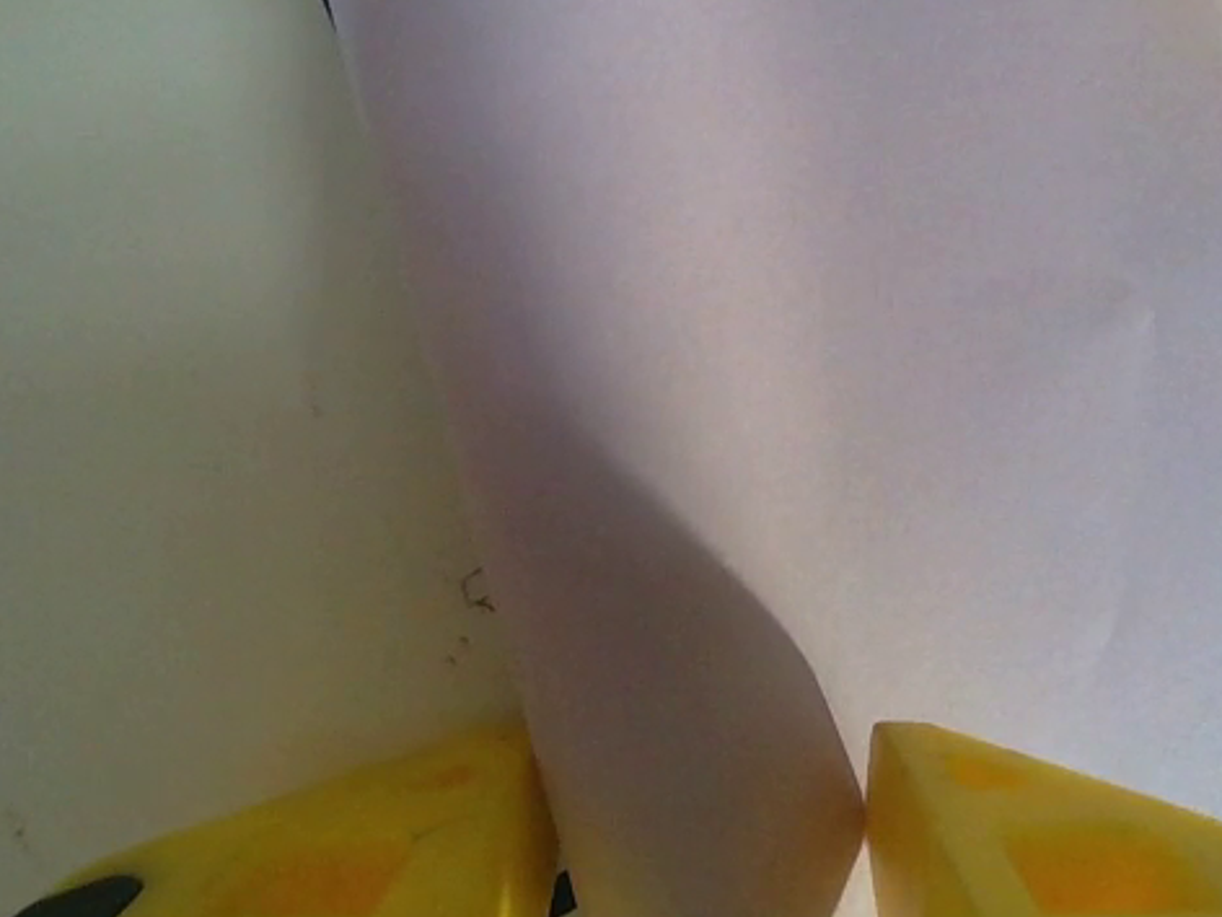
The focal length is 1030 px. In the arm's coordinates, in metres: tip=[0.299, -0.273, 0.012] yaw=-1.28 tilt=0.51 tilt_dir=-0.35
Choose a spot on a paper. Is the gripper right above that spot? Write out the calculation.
Paper: pixel (809, 104)
Where the gripper would land: (703, 765)
Error right in the image: about 0.010 m
Error up in the image: about 0.062 m
Image right, in the arm's axes = (cos(yaw), sin(yaw)) = (cos(-1.28), sin(-1.28)) = (0.287, -0.958)
Image up, in the arm's axes = (-sin(yaw), cos(yaw)) = (0.958, 0.287)
Move = error right * image right + error up * image up = 0.010 * (0.287, -0.958) + 0.062 * (0.958, 0.287) = (0.062, 0.008) m
New position = tip + move = (0.299, -0.273) + (0.062, 0.008) = (0.361, -0.265) m
Distance to move = sqrt(0.062^2 + 0.008^2) = 0.063 m
Lined up (within 0.02 m)? 0.063 >= 0.02, so no
